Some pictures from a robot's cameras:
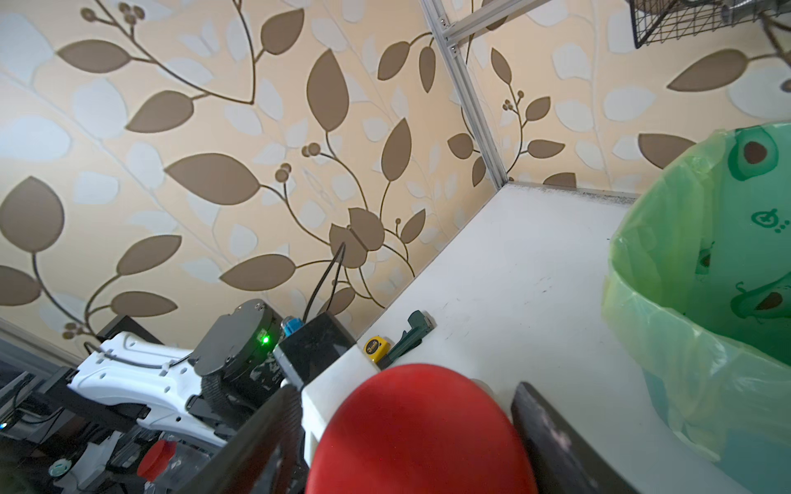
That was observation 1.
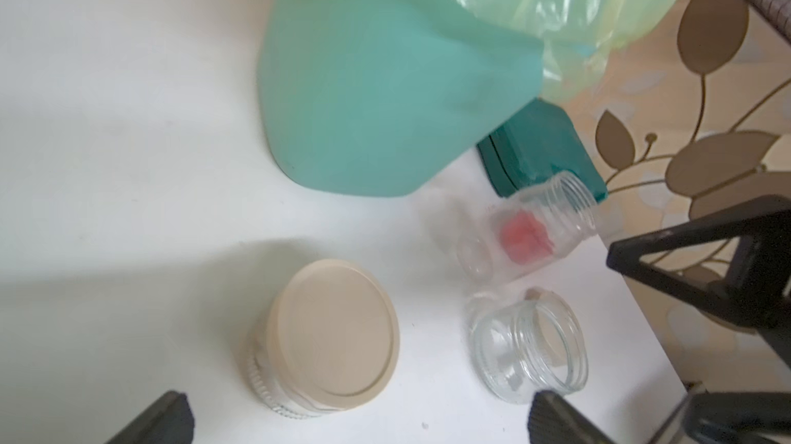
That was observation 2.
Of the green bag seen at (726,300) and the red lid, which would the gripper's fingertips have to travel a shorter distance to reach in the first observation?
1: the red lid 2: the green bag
1
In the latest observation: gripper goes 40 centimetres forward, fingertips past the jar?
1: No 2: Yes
2
